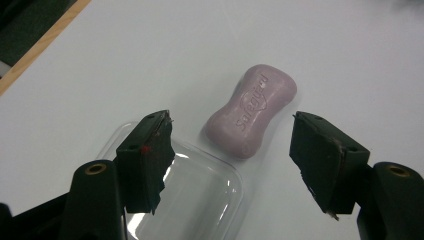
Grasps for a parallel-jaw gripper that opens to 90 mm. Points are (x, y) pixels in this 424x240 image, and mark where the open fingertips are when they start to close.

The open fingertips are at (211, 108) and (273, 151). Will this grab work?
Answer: Yes

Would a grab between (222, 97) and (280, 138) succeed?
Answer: Yes

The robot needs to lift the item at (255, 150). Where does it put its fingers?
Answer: [[224, 97], [281, 131]]

